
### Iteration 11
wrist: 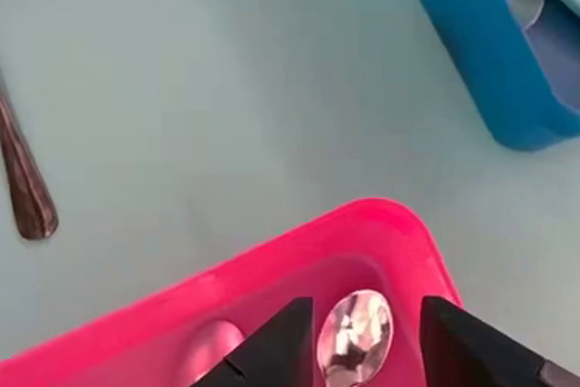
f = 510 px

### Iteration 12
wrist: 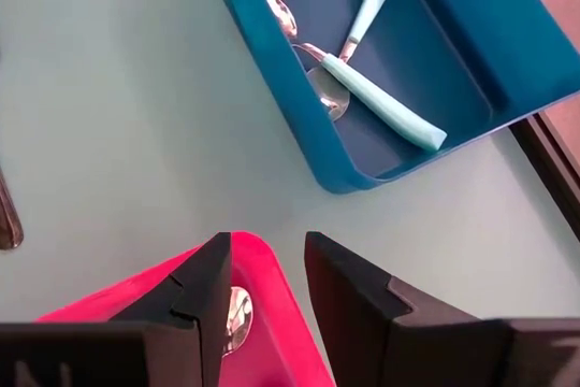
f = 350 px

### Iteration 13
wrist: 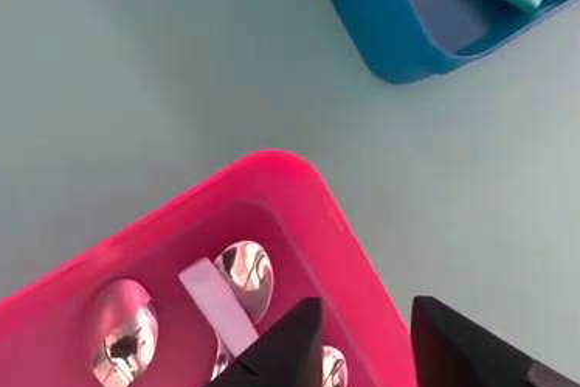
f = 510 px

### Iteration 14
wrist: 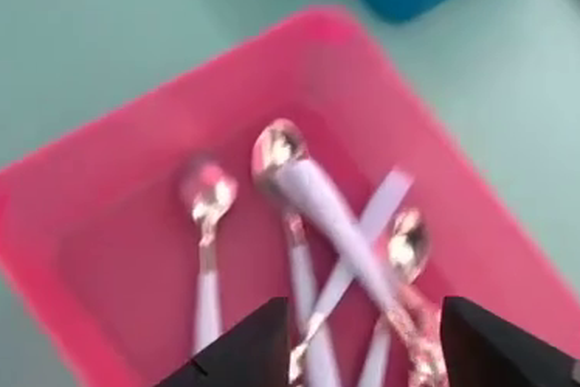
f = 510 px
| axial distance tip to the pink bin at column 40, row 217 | 5 inches. |
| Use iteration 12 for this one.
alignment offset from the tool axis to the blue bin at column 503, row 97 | Right 8 inches / up 1 inch. |
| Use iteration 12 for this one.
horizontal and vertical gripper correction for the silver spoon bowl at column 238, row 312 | Left 1 inch / down 3 inches. |
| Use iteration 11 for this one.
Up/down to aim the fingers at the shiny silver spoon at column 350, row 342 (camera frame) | Down. |
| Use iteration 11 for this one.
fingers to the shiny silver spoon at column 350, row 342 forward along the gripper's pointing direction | 3 inches. |
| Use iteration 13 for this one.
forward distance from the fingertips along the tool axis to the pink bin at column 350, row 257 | 3 inches. |
